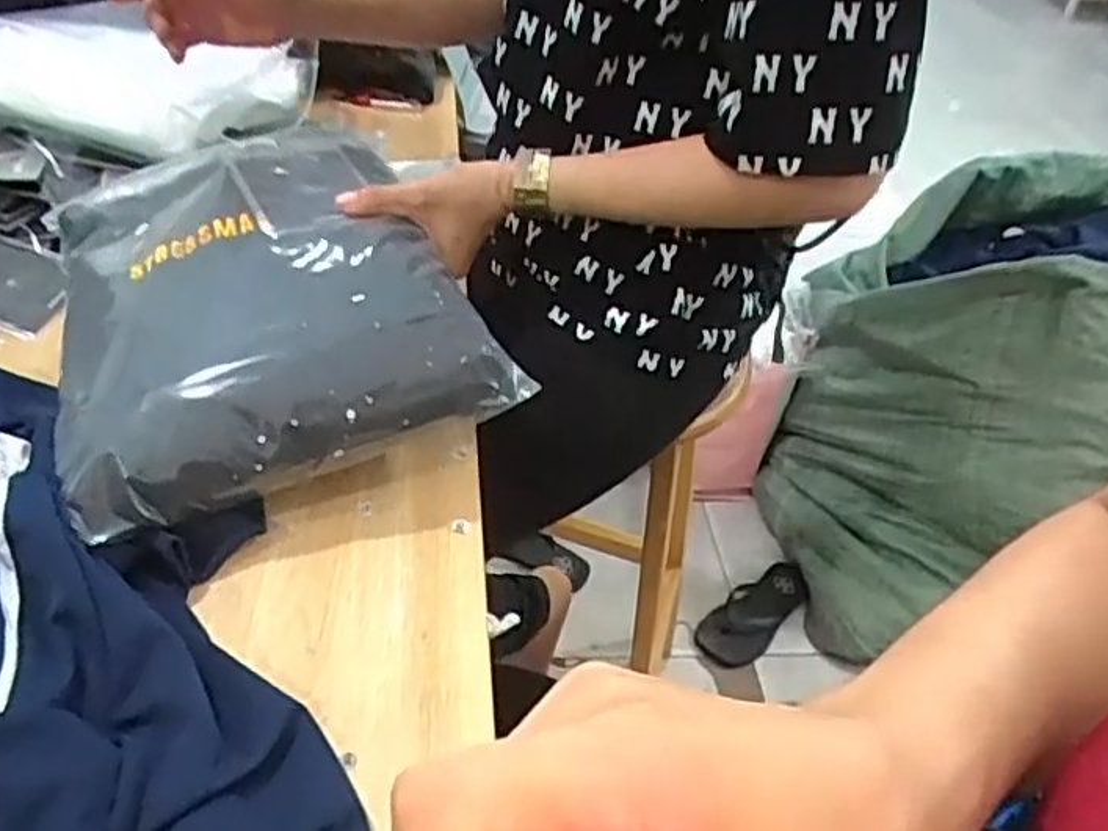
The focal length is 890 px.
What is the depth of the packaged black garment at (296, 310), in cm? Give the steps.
Endpoints: (73, 526), (528, 377)
Actual size: about 32.6 cm
Apparent size = sqrt((528 - 73)^2 + (526 - 377)^2) = 479 px
Distance = focal length * actual size / apparent size = 890 * 32.6 / 479 = 60.6 cm
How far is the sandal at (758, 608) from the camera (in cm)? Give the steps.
Endpoints: (707, 658), (800, 570)
Actual size: about 20.3 cm
Apparent size = sqrt((800 - 707)^2 + (658 - 570)^2) = 128 px
Distance = focal length * actual size / apparent size = 890 * 20.3 / 128 = 141.1 cm
